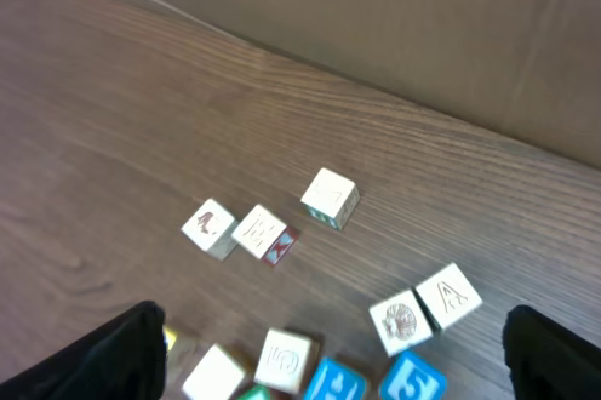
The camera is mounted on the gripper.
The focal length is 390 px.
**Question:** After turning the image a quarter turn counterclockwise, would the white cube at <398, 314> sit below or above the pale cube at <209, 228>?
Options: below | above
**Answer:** above

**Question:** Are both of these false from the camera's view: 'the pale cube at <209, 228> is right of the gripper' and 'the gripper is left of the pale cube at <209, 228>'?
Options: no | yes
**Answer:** yes

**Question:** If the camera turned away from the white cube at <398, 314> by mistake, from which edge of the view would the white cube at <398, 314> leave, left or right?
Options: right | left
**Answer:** right

